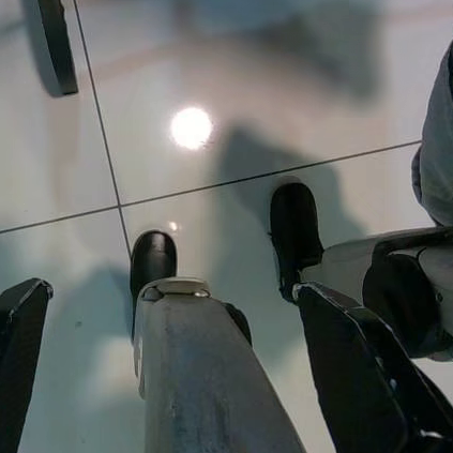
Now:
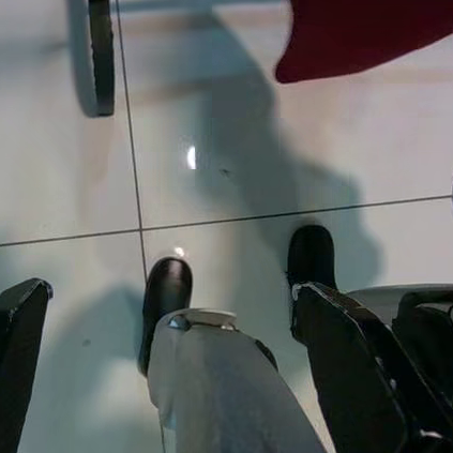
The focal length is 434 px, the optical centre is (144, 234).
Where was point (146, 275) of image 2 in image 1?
[129, 251]
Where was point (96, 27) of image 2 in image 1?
[45, 1]
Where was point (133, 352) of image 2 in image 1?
[125, 330]
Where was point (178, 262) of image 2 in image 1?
[160, 235]
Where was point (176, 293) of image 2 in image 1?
[160, 266]
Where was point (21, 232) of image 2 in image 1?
[0, 222]
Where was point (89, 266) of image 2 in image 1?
[71, 248]
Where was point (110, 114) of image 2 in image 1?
[75, 92]
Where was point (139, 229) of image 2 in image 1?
[118, 206]
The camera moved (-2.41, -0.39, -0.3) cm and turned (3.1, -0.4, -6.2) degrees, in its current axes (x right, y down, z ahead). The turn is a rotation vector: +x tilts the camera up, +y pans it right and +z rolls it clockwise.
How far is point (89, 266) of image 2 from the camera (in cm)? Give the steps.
Same point in image 1: (71, 248)
Lens distortion: small
Corrected for the turn = (71, 248) rotated by (-3.1, 0.4, 6.2) degrees = (72, 264)
Disparity in x = 72 - 89 = -17 px
Pixels from centre = 72 - 144 = -72 px
Depth = (focal length * move right - pixels from centre * move ahead) / disparity = (434 * (-2.41) - (-72) * (-0.3)) / (-17) = (-1045.94 - 21.6) / (-17) = -1067.54 / (-17) = 62.8 cm
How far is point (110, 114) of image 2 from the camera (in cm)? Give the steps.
Same point in image 1: (75, 92)
Lens distortion: small
Corrected for the turn = (75, 92) rotated by (-3.1, 0.4, 6.2) degrees = (93, 111)
Disparity in x = 93 - 110 = -17 px
Pixels from centre = 93 - 144 = -51 px
Depth = (focal length * move right - pixels from centre * move ahead) / disparity = (434 * (-2.41) - (-51) * (-0.3)) / (-17) = (-1045.94 - 15.3) / (-17) = -1061.24 / (-17) = 62.4 cm
